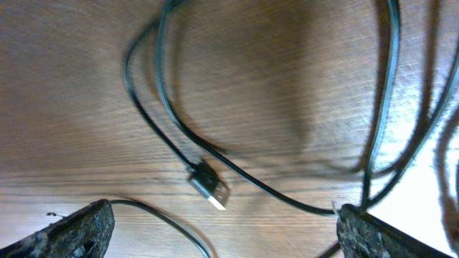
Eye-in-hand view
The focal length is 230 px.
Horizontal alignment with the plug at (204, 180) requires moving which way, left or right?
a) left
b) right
a) left
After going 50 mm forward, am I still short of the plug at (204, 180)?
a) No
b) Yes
a) No
